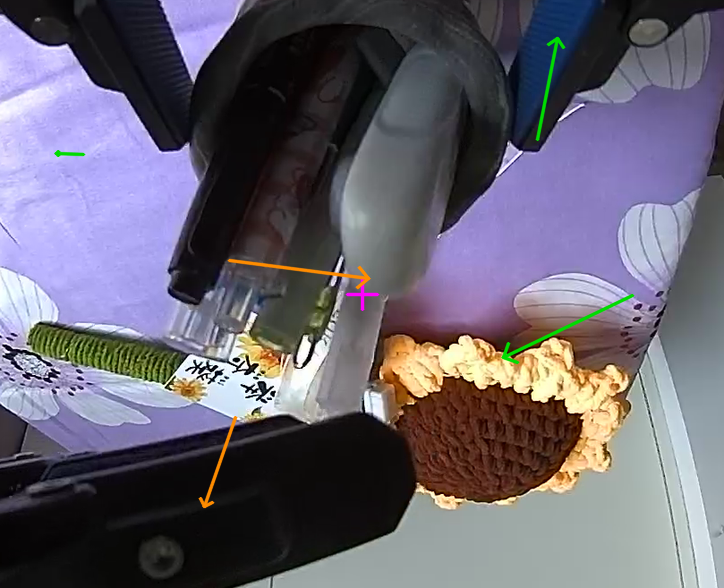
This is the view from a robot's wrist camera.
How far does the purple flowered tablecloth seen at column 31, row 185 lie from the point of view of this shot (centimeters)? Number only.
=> 24.3
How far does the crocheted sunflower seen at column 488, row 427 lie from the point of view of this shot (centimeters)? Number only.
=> 32.4
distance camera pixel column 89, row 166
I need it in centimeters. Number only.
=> 23.6
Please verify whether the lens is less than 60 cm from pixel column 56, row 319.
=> yes
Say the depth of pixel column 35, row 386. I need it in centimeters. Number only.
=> 42.3
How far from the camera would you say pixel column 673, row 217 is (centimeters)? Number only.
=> 26.1
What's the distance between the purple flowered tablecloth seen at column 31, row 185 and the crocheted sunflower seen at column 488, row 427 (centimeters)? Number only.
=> 29.4
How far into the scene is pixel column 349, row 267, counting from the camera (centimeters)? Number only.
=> 10.8
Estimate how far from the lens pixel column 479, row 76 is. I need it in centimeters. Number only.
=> 10.1
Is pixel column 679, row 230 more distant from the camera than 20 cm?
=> yes
